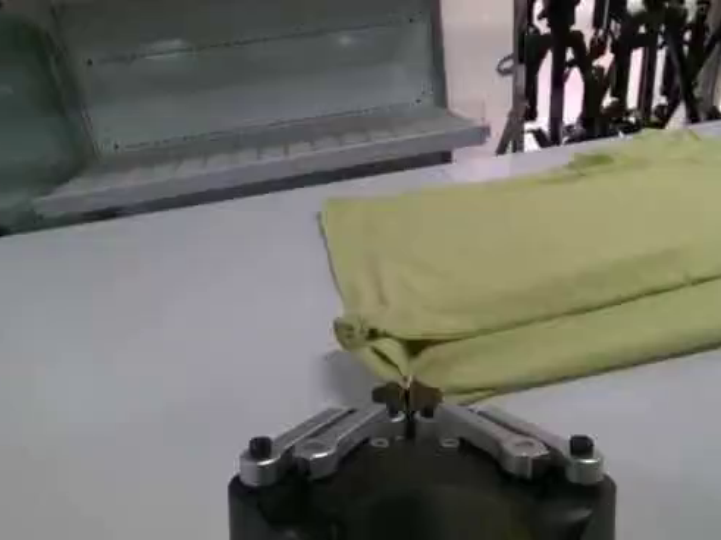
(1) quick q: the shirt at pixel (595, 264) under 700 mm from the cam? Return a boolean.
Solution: True
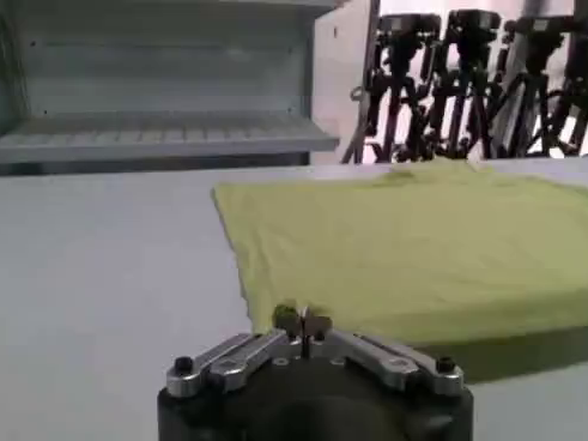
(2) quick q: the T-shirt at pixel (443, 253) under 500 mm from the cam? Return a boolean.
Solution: True
